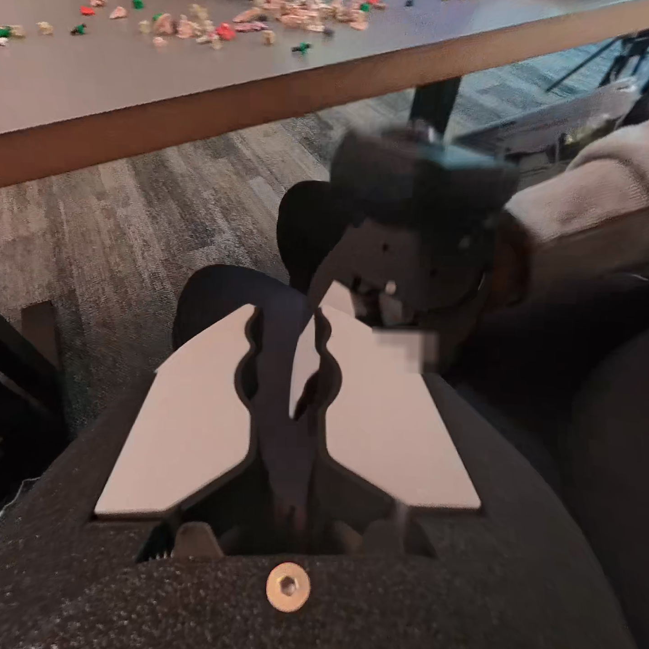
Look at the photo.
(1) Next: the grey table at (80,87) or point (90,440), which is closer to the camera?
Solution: Point (90,440).
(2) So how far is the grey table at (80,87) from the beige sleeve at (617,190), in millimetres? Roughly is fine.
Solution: 359 millimetres.
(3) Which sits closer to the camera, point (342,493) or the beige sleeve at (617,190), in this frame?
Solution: Point (342,493).
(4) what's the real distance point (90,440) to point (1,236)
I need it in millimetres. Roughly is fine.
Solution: 1577 millimetres.
